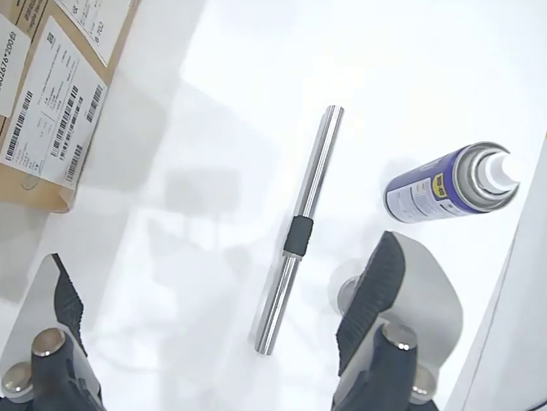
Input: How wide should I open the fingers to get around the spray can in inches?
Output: About 1.6 inches.
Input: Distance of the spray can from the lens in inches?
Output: About 7.6 inches.
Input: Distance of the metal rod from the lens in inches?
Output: About 10.4 inches.
